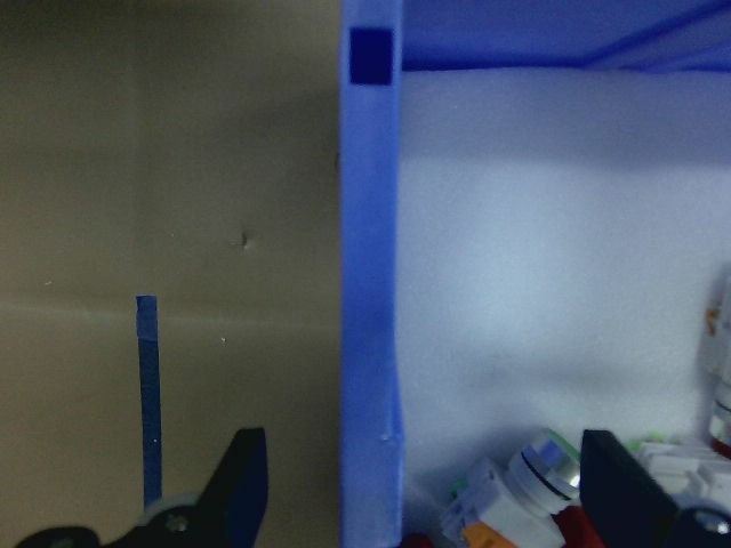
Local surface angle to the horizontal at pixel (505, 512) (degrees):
3 degrees
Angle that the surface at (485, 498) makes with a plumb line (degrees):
7 degrees
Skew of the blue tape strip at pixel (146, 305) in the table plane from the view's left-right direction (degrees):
87 degrees
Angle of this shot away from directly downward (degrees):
12 degrees
